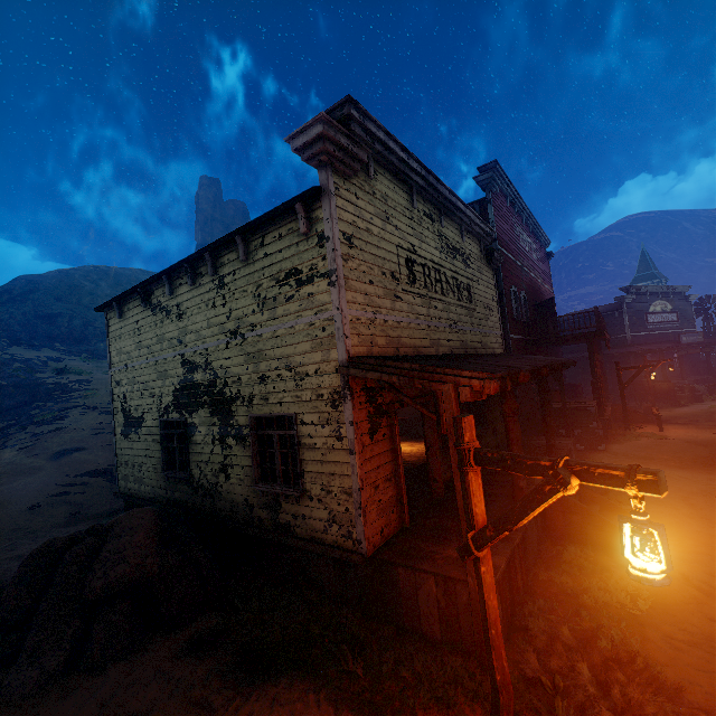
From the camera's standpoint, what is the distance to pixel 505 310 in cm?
1539

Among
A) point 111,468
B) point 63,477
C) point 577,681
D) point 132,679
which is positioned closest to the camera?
point 577,681

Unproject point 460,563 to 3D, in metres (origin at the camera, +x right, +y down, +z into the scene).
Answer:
(1.51, 3.04, 5.30)

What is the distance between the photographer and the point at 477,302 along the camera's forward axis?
39.6 feet

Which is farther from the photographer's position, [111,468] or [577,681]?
[111,468]

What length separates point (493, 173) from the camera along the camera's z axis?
15.5 metres

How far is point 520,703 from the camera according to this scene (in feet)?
13.4

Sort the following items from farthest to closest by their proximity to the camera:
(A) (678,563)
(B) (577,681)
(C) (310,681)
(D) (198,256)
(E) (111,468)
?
(E) (111,468), (D) (198,256), (A) (678,563), (C) (310,681), (B) (577,681)

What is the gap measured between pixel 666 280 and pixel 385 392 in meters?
65.8

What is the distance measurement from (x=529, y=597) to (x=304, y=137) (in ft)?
27.5

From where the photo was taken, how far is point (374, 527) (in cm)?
605

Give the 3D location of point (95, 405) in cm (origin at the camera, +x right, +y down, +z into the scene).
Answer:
(-1730, 314, 2361)

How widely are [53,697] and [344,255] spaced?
7683 mm

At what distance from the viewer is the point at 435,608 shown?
509 cm

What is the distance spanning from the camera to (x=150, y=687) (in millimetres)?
4879

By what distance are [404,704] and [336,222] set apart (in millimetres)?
6798

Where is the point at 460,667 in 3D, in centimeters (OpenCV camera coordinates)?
(131, 396, 458)

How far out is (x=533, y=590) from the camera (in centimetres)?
606

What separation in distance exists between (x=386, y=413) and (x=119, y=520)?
5527 mm

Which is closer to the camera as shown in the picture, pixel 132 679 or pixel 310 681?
pixel 310 681

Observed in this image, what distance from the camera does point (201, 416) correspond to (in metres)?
8.63

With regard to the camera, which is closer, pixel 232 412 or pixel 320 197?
pixel 320 197

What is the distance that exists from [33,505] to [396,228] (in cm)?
1650
